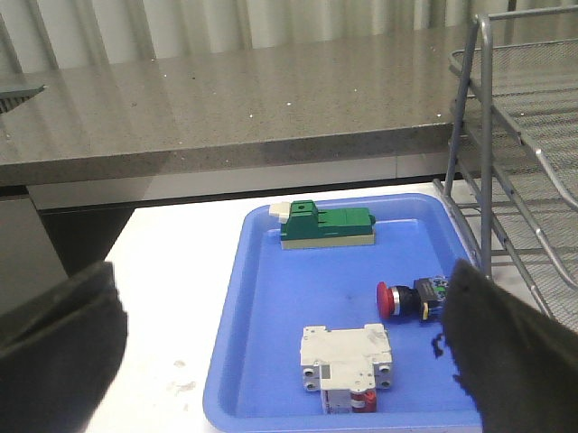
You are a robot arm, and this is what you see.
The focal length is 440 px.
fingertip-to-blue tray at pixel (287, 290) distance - 15.3 inches
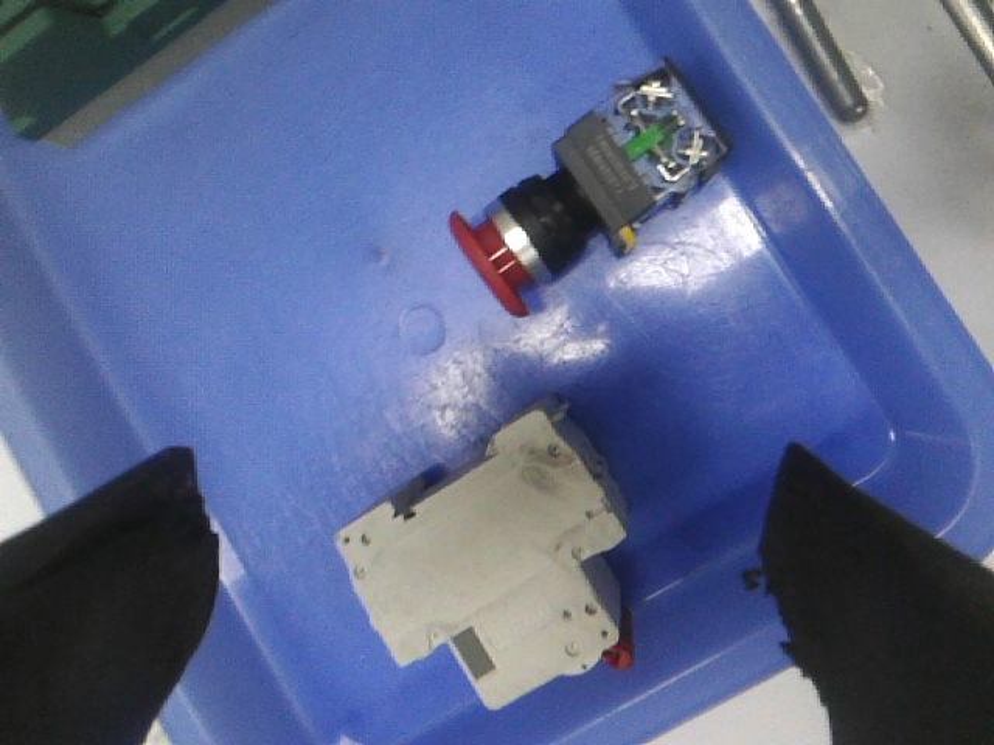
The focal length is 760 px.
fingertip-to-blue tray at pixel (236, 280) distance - 6.9 inches
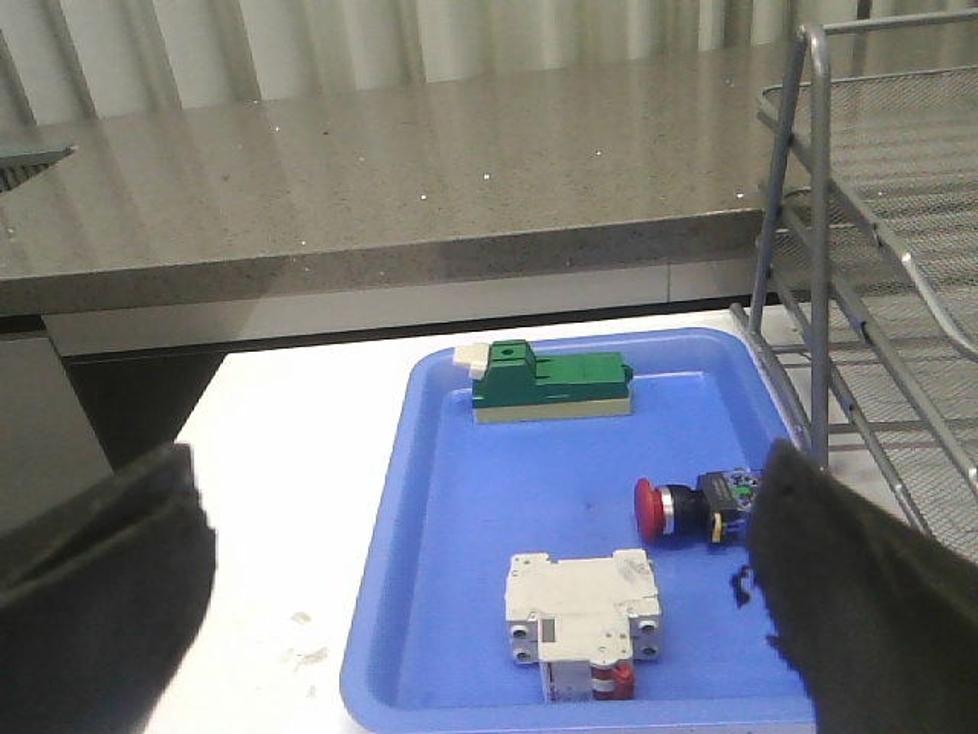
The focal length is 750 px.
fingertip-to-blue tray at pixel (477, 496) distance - 15.2 inches
